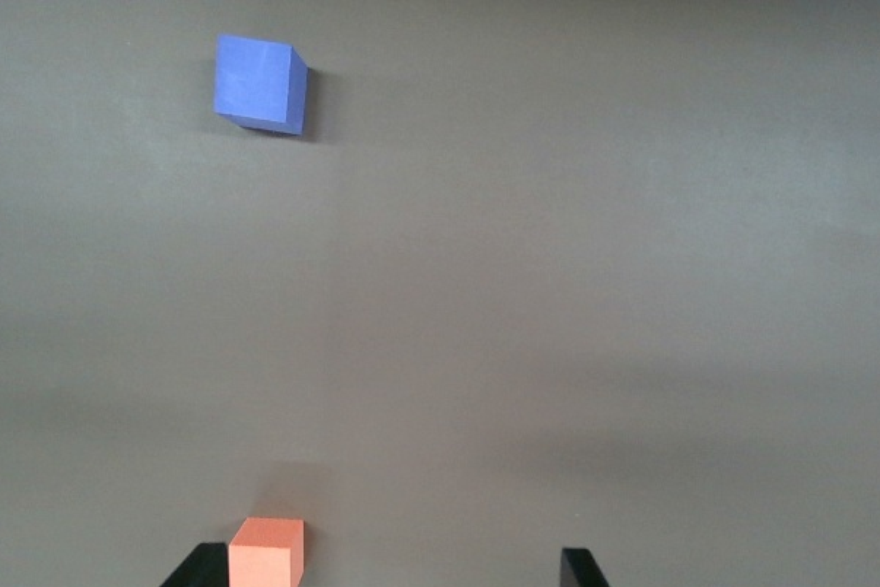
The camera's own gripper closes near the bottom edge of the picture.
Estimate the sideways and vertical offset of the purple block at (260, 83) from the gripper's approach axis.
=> left: 13.0 centimetres, up: 24.3 centimetres
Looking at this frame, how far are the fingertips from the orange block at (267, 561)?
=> 43.5 centimetres
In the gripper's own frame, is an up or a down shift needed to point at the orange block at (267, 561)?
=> down
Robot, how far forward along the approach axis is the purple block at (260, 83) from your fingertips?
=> 32.6 centimetres
